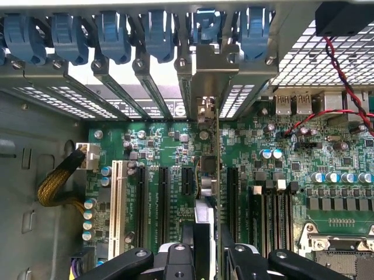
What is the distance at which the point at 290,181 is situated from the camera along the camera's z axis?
0.19m

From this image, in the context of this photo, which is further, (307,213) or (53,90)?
(307,213)

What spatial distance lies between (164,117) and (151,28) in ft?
0.39

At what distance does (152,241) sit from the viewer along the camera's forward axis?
0.677 feet

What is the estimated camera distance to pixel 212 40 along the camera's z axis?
4.12 inches

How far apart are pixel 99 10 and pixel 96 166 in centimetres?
14.8

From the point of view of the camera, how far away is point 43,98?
0.483 ft

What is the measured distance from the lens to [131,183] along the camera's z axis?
0.21 meters

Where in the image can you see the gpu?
[205, 192]

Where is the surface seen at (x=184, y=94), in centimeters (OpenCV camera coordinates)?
(-0.1, -3.0, 14.1)

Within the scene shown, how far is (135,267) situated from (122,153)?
14.3cm

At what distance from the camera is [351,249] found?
196mm

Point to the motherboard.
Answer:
[327,157]

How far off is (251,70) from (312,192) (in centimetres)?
15.0

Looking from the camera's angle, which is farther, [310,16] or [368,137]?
[368,137]

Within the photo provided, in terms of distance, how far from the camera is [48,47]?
11.0cm

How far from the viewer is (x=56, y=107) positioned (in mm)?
167

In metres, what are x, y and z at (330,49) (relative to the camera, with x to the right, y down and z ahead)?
(0.063, -0.041, 0.099)
